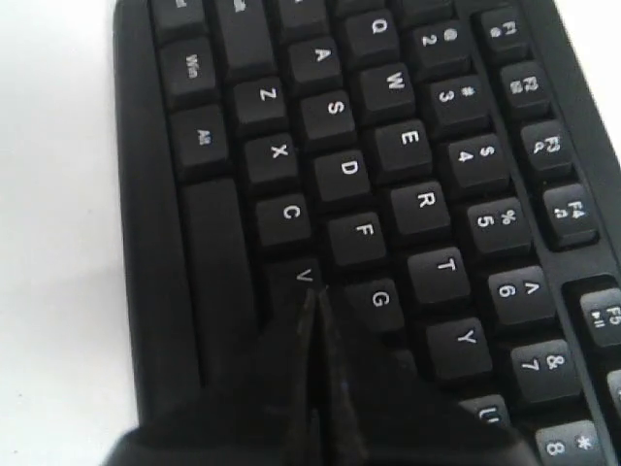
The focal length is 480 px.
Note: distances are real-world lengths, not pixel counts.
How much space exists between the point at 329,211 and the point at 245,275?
0.029 meters

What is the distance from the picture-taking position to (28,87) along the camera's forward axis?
171 mm

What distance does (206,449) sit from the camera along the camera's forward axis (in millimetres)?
51

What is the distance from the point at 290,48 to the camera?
0.147 meters

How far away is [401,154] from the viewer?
13.6 cm

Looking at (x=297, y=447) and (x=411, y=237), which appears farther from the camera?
(x=411, y=237)

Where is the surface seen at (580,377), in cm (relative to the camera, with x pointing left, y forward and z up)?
(-6.8, 12.1, -4.1)

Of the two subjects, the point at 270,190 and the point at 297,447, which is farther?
the point at 270,190

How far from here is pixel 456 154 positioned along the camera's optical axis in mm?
135

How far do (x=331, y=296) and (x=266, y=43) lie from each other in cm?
8.4

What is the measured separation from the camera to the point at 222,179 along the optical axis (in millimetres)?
139

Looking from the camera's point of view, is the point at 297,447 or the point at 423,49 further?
the point at 423,49

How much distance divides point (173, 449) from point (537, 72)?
0.136 metres

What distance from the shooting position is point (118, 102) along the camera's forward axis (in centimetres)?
15.6

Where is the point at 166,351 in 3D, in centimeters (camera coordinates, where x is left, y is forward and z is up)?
(4.0, 13.3, -3.8)

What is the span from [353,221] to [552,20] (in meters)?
0.087

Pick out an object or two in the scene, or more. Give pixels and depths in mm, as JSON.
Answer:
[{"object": "keyboard", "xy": [388, 145], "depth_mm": 137}]

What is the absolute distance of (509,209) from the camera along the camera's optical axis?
5.13 inches
